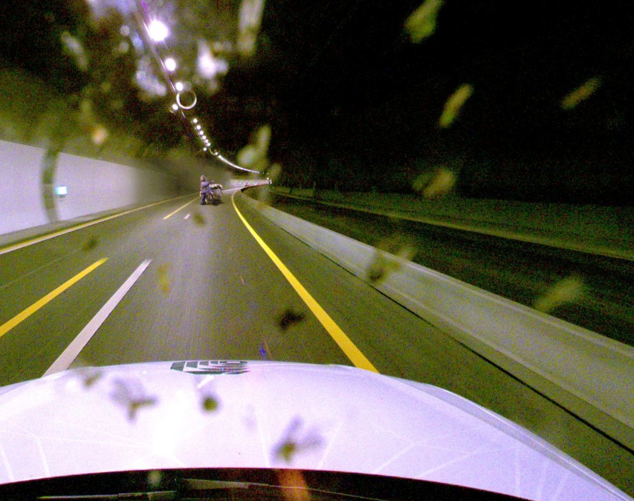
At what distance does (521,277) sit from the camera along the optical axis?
8436mm

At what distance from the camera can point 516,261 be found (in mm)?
9965

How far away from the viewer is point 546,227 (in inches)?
612

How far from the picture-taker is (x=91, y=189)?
78.9 feet

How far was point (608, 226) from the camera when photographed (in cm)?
1359

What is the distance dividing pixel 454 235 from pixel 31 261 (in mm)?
10909

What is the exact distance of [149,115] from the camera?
28229 mm

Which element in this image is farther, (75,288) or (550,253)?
(550,253)

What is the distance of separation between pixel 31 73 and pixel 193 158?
197 feet

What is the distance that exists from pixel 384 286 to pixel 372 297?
0.28 metres

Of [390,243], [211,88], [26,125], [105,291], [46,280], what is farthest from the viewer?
[211,88]

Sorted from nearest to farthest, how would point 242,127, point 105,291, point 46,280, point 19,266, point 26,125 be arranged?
point 105,291
point 46,280
point 19,266
point 26,125
point 242,127

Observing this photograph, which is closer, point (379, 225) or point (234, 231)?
point (234, 231)

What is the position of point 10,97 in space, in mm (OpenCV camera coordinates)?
(-9097, -4421, 11971)

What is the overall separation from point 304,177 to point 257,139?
10.8 metres

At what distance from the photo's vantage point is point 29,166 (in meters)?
15.4

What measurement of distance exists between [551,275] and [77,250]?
9.14 metres

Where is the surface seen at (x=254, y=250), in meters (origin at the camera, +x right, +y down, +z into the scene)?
(-1.46, 0.00, 10.70)

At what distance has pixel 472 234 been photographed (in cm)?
1465

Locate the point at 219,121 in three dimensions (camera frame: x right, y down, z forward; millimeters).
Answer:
(-10324, -13346, 47841)

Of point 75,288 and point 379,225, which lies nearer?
point 75,288

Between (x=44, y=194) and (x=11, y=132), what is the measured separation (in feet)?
14.2

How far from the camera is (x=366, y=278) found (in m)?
7.74
